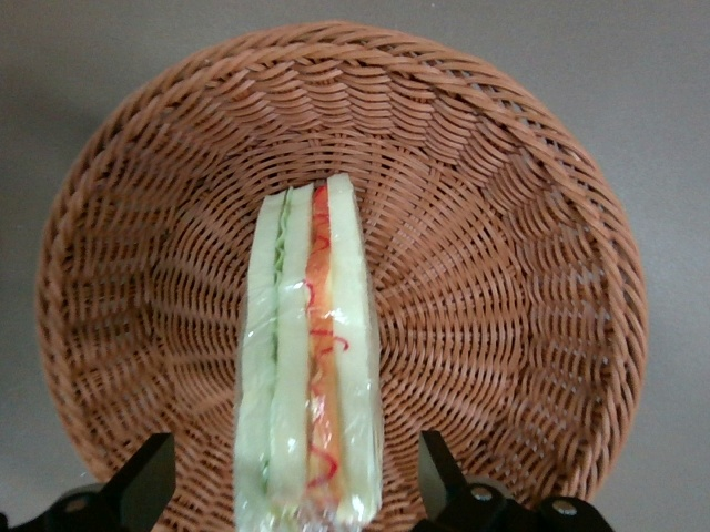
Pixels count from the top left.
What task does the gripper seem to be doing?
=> It seems to be picking up a sandwich from a basket or placing it there.
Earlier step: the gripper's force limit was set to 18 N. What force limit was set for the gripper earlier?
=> 18 N
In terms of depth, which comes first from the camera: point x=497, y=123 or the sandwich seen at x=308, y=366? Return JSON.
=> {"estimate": "sandwich seen at x=308, y=366"}
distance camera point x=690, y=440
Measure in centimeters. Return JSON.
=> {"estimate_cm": 25.4}
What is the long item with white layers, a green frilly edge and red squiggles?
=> It is a sandwich wrapped in clear plastic.
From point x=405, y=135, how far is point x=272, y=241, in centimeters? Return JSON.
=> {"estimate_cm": 8.4}
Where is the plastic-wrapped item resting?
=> In the woven basket
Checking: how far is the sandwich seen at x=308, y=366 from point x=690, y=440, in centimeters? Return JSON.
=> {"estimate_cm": 24.5}
